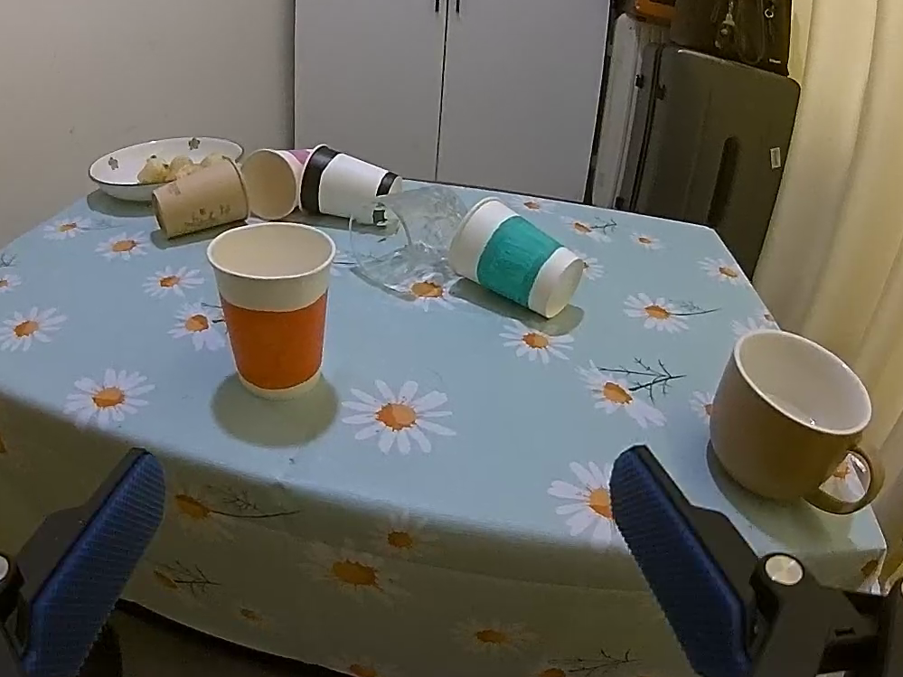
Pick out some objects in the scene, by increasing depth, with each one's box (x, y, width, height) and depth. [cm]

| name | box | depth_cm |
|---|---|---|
| orange and white paper cup | [207, 222, 128, 176] | 28.1 |
| brown mug | [710, 330, 173, 184] | 28.9 |
| teal and white paper cup | [449, 197, 136, 121] | 42.0 |
| clear plastic cup | [348, 185, 118, 113] | 50.3 |
| brown paper cup | [152, 161, 97, 77] | 51.7 |
| pink and white paper cup | [300, 146, 103, 78] | 54.5 |
| pink and white paper cup | [240, 149, 72, 72] | 55.3 |
| white bowl | [89, 136, 154, 66] | 66.7 |
| gray suitcase | [618, 44, 182, 233] | 107.6 |

